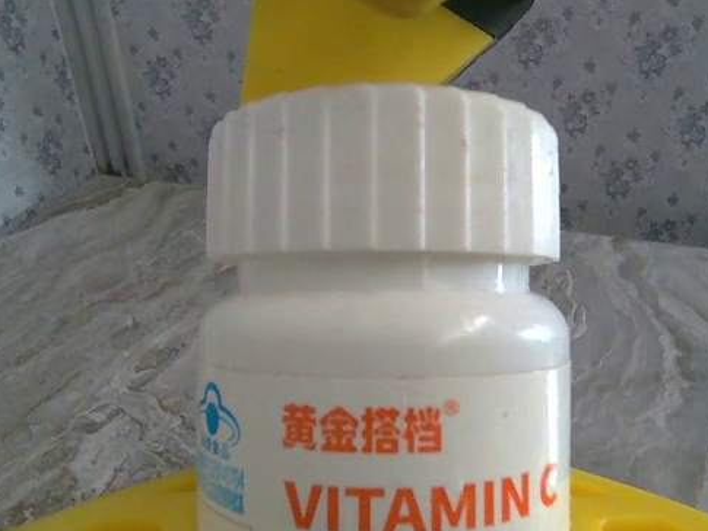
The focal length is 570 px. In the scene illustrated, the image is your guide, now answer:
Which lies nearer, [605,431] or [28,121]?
[605,431]

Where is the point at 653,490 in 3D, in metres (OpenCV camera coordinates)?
(0.173, 0.130, 0.320)

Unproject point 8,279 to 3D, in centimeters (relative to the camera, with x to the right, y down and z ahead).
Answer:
(-29.4, 1.2, 49.3)

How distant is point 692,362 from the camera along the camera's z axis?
0.411 metres

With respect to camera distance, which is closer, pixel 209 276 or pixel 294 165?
pixel 294 165

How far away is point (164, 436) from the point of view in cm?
35.2

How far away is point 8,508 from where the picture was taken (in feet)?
1.020

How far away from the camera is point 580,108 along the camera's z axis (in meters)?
0.578

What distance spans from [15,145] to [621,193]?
24.91 inches

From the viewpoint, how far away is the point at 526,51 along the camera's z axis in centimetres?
56.3

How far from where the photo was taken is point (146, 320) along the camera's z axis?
0.448 m

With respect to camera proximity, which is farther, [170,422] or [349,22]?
[170,422]

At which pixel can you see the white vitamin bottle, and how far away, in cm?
[389,409], 4.8 cm

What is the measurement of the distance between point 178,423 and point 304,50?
30.0 cm

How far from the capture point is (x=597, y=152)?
1.958ft

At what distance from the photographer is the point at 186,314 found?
0.454m

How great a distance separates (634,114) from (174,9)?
1.614 feet

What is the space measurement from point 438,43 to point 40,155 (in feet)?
1.996
